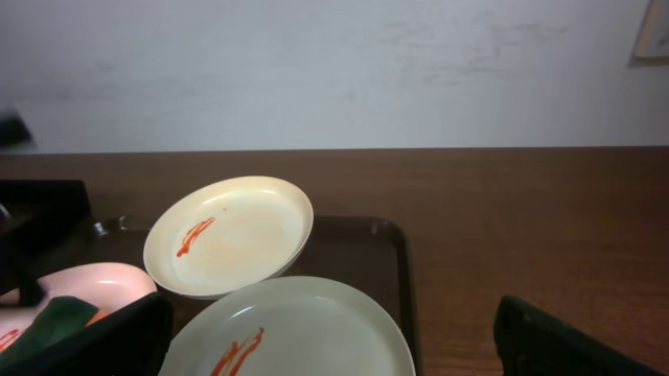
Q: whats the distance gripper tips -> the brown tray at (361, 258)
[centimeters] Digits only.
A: 27.5
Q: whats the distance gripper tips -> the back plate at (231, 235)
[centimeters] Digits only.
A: 32.5
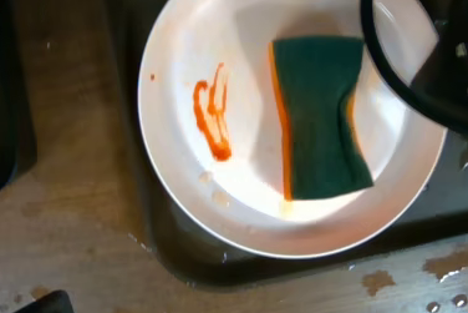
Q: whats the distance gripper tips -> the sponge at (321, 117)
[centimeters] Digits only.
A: 14.7
